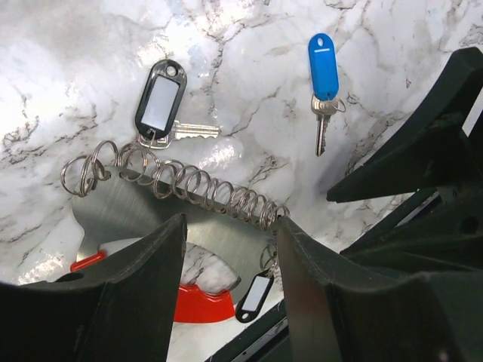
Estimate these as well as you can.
1. Cutting away the image from the top down, is the blue-headed key at (323,68) gone before the red clip?
yes
2. Does the black tag at (160,102) come after or before the image centre in a left-to-right scan?
before
3. If this image were projected onto a thin screen and watched from behind the screen, would the black tag at (160,102) appear to the left or right of the blue-headed key at (323,68)?
right
4. In top-left-origin pixel coordinates, would checking whether the y of the red clip is below the y of the black tag at (160,102) numerically return true?
no
